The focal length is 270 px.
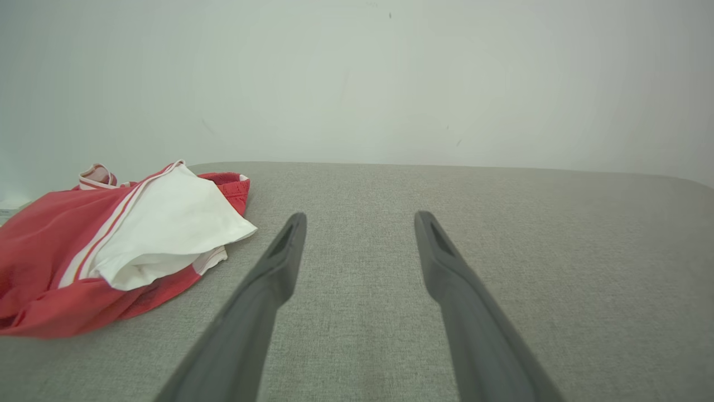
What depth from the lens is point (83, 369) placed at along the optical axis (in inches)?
7.22

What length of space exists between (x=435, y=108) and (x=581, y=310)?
50.6 cm

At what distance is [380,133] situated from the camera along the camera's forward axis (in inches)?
25.28

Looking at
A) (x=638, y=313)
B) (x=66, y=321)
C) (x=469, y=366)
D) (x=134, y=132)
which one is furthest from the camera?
(x=134, y=132)

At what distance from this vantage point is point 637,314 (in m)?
0.221

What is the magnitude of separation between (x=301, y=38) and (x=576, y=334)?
24.98 inches

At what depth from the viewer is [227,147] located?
2.161 feet

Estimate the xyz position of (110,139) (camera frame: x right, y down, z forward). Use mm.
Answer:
(-612, -181, 648)

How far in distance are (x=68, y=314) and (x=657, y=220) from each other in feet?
2.036

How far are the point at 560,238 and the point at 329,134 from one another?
0.501 m

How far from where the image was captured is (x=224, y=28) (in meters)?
0.536

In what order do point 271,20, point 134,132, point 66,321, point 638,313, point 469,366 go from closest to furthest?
1. point 469,366
2. point 66,321
3. point 638,313
4. point 271,20
5. point 134,132

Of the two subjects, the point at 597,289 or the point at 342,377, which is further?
the point at 597,289

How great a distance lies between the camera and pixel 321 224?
1.023ft

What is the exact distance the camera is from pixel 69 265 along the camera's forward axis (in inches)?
7.68

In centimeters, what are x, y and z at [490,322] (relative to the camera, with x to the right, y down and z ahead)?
(3.2, 2.7, 6.5)

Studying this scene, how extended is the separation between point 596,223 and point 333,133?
1.688 feet

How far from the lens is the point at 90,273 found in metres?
0.192

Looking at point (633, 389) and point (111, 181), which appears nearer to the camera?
point (633, 389)

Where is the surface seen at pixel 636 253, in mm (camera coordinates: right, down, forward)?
(306, 44, 281)

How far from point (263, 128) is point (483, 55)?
512mm

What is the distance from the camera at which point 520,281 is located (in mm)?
247

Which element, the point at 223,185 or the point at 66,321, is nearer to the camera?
the point at 66,321
